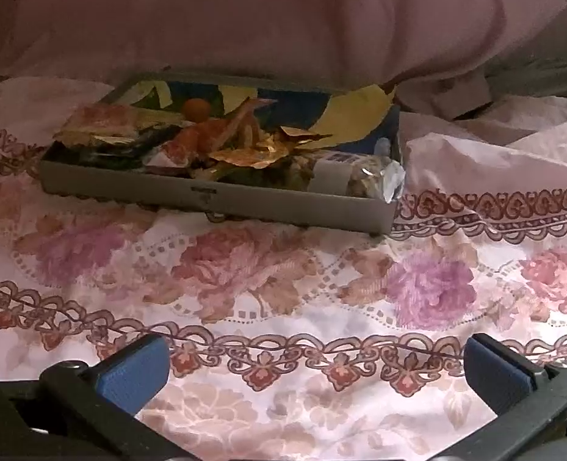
(1) Am I right that point (182, 316) is closer to the camera than the shallow grey box at (213, 199), or not? (yes/no)
(Use "unknown" if it's out of view.)
Solution: yes
(2) what depth is the pink floral bedspread at (555, 246) at
I need it in centimetres. (Use "unknown" if it's out of view.)
Solution: about 39 centimetres
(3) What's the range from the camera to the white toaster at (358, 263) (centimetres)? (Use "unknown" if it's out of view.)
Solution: unknown
(4) How far off is point (335, 164) from whoever took this picture (centimetres)?
Solution: about 40 centimetres
